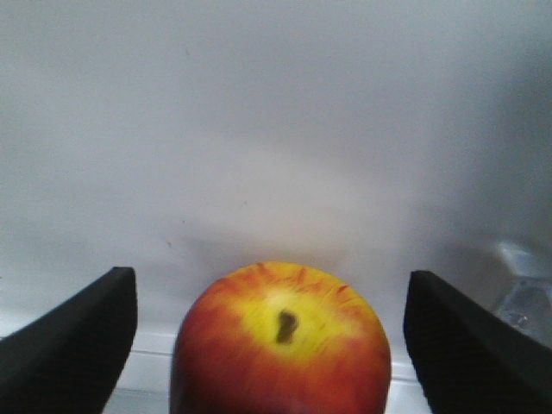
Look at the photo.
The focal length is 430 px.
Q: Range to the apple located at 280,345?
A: About 0.124 metres.
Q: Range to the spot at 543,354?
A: About 0.079 metres.
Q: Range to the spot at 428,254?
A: About 0.182 metres.
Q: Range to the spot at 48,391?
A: About 0.075 metres.
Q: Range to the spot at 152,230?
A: About 0.175 metres.
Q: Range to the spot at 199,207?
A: About 0.171 metres.
